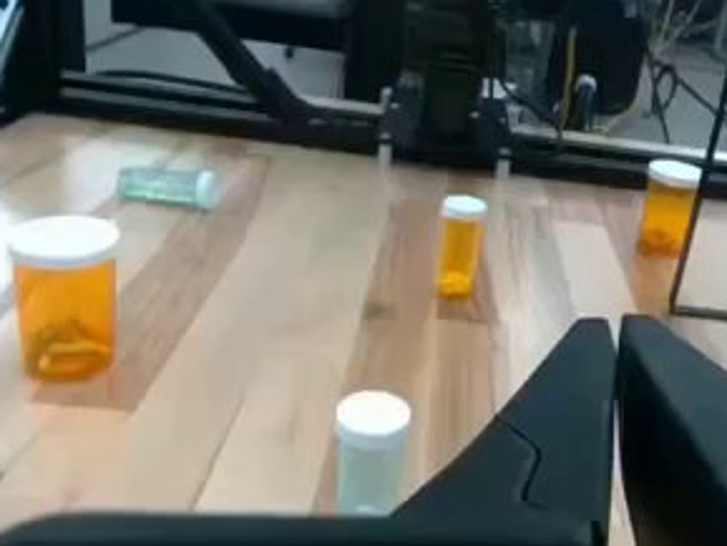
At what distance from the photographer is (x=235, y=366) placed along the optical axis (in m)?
0.437

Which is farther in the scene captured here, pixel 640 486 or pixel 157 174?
pixel 157 174

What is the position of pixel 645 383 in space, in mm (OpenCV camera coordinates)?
(29, 12, 82)

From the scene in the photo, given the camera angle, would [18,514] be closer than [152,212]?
Yes

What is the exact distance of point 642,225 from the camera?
619 mm

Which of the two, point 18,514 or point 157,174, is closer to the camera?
point 18,514

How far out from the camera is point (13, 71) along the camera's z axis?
0.757 m

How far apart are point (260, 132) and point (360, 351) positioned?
362mm

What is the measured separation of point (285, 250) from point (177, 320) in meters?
0.108

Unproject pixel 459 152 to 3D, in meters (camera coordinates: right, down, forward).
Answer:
(0.088, -0.111, 0.738)

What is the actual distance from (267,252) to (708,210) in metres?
0.406

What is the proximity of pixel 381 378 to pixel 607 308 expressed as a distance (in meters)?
0.173

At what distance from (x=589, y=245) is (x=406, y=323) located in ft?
0.654

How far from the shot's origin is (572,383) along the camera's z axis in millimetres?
80

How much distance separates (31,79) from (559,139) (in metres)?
0.479

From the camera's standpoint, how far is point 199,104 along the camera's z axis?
0.788m

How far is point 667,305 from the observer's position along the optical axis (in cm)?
52.7

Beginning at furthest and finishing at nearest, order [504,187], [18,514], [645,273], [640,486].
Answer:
1. [504,187]
2. [645,273]
3. [18,514]
4. [640,486]

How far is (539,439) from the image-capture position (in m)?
0.069

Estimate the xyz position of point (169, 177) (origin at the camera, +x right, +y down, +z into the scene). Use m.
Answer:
(-0.138, -0.072, 0.638)

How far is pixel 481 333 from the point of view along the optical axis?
48.2 cm

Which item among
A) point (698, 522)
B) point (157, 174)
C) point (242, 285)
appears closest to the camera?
point (698, 522)

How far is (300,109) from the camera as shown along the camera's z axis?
75.7 cm
